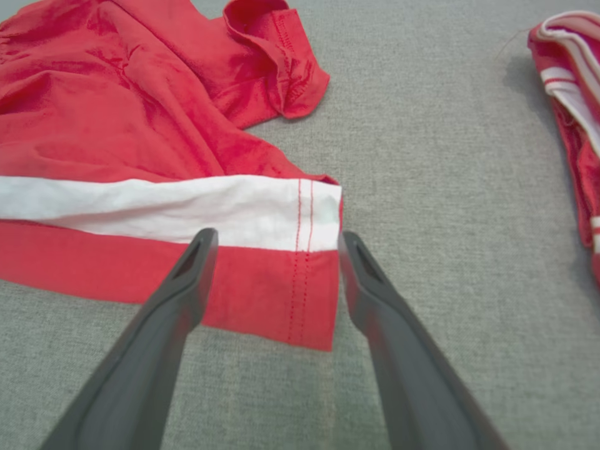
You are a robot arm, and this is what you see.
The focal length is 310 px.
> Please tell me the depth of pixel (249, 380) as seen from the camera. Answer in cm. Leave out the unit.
12.5
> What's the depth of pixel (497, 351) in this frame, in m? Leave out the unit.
0.127
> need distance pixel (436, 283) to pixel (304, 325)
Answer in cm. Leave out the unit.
6.3
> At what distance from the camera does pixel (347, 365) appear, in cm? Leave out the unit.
12.7
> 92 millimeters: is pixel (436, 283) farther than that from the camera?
Yes
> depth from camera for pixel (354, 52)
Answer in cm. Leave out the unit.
21.7
